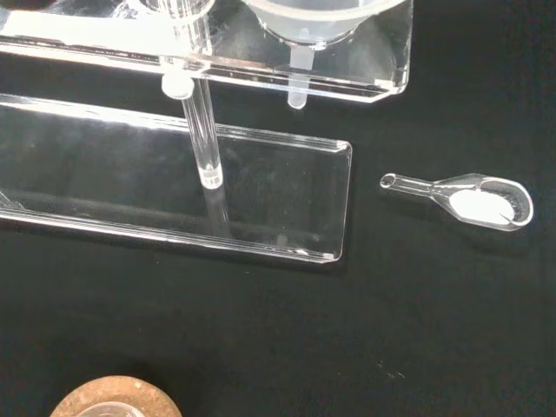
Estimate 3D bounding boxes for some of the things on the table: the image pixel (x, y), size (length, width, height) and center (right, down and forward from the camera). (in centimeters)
- glass weighing funnel: [501, 204]; [10.4, 3.3, 2.0]; [12.7, -0.8, 37.8] cm

